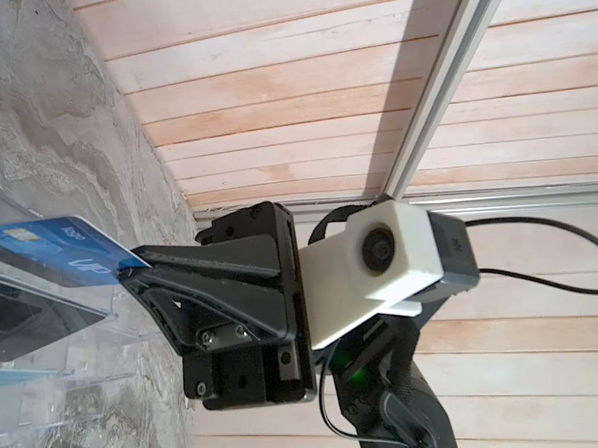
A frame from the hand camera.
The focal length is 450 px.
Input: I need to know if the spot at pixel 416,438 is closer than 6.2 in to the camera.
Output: No.
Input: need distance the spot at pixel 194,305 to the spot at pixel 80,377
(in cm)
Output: Around 20.1 cm.
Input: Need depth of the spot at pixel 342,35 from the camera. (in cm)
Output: Around 54.3 cm.
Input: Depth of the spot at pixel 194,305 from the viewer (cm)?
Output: Around 22.7 cm.
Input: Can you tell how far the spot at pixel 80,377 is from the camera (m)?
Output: Around 0.355 m.
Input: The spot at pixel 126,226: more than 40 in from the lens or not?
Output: No.
